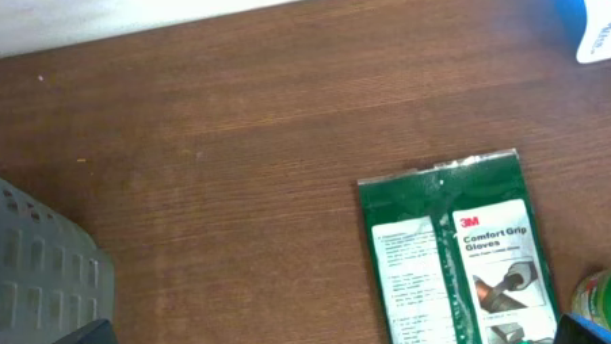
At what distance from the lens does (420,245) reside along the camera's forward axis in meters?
0.36

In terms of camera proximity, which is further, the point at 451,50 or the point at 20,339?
the point at 451,50

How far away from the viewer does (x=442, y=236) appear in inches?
14.21

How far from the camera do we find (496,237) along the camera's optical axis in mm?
351

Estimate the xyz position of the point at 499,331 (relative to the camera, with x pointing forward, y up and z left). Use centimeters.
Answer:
(32.5, -12.3, -15.0)

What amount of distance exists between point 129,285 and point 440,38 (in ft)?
1.27

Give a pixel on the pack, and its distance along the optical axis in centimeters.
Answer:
(459, 295), 34.0 centimeters

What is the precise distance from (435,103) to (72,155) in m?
0.38

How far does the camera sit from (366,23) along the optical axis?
0.47 m

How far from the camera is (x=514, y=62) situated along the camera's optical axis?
0.42 m

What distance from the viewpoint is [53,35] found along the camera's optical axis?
52.7 centimetres

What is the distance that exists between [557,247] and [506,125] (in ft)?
0.39

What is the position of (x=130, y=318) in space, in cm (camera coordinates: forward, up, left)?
(39.9, -13.1, 15.5)

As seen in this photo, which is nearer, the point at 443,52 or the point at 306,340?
the point at 306,340

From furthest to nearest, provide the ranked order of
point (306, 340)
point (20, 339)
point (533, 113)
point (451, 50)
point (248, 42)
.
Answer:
point (248, 42)
point (451, 50)
point (533, 113)
point (306, 340)
point (20, 339)

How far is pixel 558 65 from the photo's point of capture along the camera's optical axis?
413mm

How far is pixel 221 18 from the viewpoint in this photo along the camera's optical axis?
0.51 meters

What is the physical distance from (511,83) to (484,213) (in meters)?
0.14
